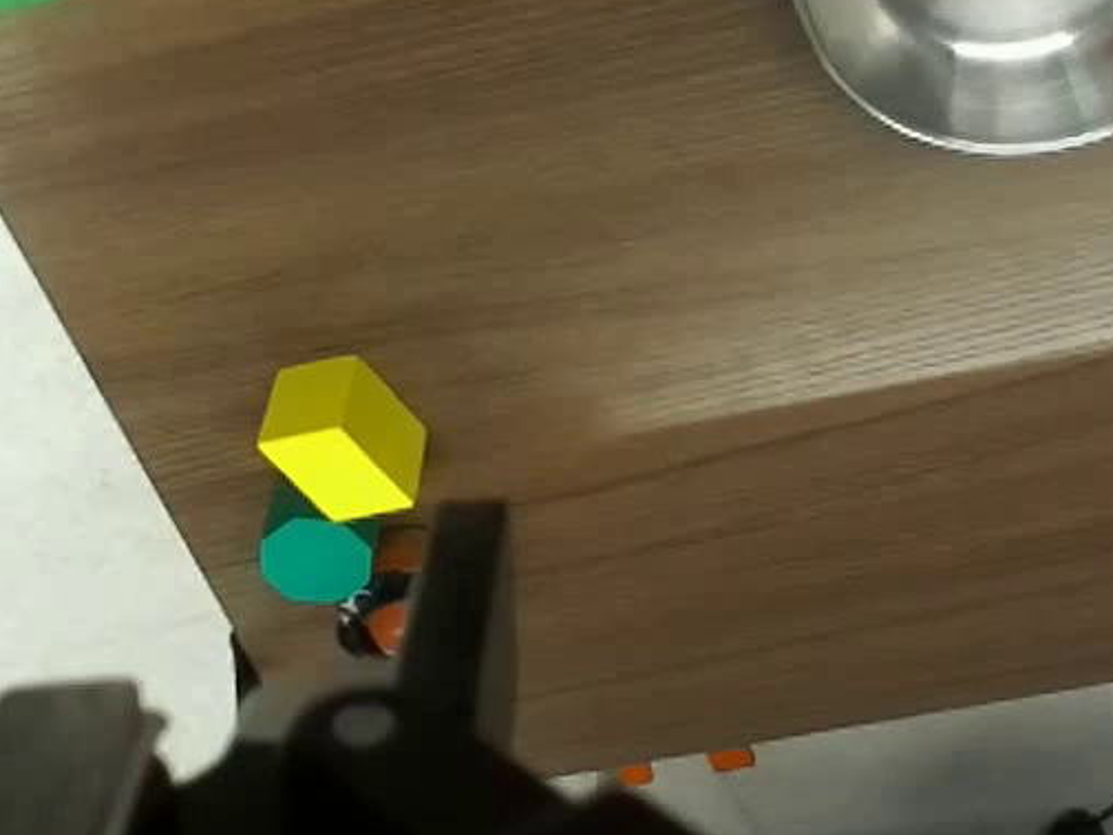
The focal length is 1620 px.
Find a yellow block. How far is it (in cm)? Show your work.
Location: (341, 438)
Opposite edges: (278, 373), (409, 504)
Size in pixels = √((409 − 278)² + (504 − 373)²) = 185 px
Real size ≈ 6.2 cm
Depth = focal length × real size ÷ size in pixels = 1620 × 6.2 ÷ 185 = 54.3 cm
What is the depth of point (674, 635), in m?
0.609
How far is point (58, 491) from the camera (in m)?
1.425
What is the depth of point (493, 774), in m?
0.108
